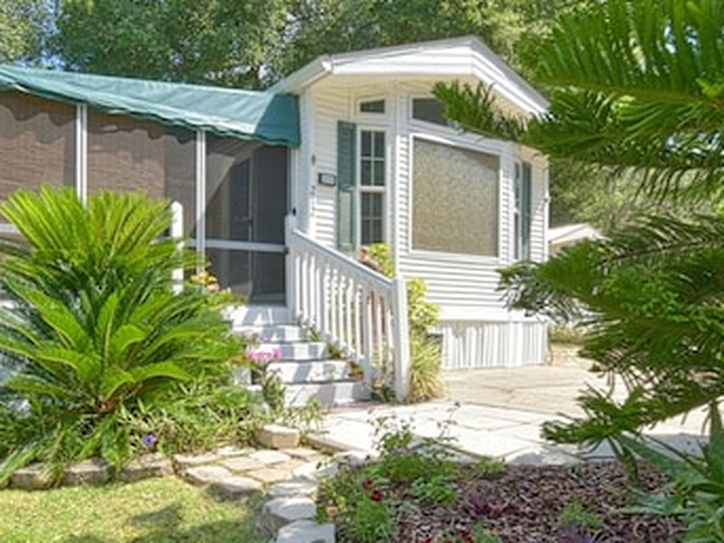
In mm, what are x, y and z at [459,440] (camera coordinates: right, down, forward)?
(600, 1075, 4191)

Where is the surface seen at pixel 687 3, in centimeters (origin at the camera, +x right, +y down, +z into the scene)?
(41, -34, 89)

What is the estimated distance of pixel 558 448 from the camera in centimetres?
380

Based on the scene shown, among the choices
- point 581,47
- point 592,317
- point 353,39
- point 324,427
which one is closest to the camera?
point 581,47

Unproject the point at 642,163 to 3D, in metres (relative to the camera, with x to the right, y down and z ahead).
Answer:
(0.62, -0.24, 1.55)

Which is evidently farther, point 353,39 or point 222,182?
point 353,39

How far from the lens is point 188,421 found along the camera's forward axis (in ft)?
13.7

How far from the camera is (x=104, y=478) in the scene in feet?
12.4

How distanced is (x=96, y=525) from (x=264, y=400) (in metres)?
1.90

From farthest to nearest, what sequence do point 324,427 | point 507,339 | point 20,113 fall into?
point 507,339 > point 20,113 > point 324,427

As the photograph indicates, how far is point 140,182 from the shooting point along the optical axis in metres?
6.67

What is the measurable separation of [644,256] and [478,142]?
7.79 m

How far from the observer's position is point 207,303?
447cm

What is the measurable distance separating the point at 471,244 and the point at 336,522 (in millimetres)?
6925

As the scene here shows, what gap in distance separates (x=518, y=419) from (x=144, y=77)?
1399 centimetres

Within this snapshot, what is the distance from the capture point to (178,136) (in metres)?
6.97

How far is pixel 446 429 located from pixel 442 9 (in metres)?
13.1

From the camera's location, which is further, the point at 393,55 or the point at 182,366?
the point at 393,55

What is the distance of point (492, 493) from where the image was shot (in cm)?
288

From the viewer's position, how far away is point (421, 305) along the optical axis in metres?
7.74

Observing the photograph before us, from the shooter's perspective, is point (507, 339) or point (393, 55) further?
point (507, 339)

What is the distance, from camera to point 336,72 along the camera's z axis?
7.46 metres

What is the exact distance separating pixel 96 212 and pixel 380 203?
15.2ft
